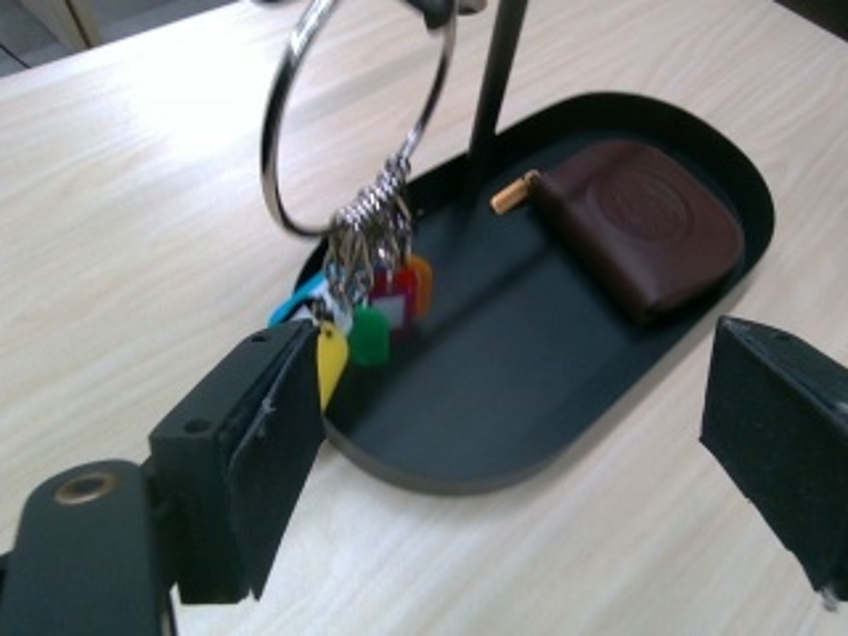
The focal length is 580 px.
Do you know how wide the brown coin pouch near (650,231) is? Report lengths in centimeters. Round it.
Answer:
about 11 cm
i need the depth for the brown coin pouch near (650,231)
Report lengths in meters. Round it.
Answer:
about 0.31 m
